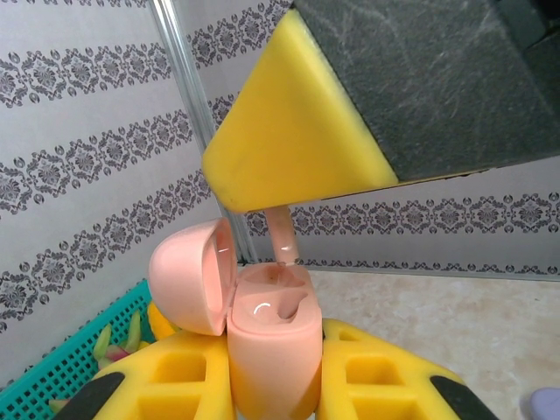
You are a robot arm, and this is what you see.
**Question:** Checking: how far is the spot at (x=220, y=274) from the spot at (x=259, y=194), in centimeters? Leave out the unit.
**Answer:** 2.2

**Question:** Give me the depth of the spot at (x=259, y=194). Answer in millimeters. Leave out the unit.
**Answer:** 74

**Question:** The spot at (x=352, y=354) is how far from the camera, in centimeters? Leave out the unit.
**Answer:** 6.8

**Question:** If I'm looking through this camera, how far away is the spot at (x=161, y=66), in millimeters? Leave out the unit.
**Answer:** 701

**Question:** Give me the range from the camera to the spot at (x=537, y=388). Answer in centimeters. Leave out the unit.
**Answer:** 37.0

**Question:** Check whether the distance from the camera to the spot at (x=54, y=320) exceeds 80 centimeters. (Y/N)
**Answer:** N.

